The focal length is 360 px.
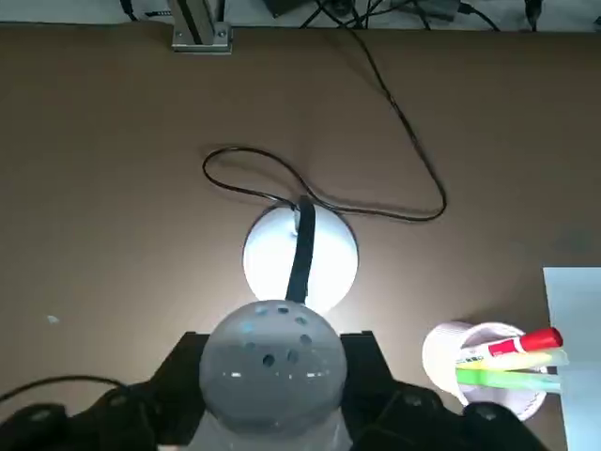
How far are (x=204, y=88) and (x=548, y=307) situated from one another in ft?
1.722

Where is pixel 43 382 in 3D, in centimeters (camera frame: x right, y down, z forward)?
(-30.3, 17.9, 42.1)

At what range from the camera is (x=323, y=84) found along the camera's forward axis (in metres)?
0.498

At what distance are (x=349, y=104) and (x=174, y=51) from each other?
25.9 cm

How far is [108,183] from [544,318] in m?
0.570

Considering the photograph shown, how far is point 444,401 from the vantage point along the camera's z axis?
41.6 cm

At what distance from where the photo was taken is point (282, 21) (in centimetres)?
51.9

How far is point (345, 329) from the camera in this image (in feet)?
1.420

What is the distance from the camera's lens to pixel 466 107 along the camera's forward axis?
1.612 feet

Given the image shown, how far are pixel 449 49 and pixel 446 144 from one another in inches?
5.73

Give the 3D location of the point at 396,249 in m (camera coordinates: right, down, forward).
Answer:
(0.116, 0.025, 0.452)

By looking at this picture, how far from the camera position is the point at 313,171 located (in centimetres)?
47.2

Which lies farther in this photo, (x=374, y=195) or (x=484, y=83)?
(x=484, y=83)

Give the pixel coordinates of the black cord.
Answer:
[392,103]

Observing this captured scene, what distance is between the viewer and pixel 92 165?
475mm

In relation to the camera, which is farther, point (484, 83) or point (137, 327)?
point (484, 83)

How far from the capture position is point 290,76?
50.1cm
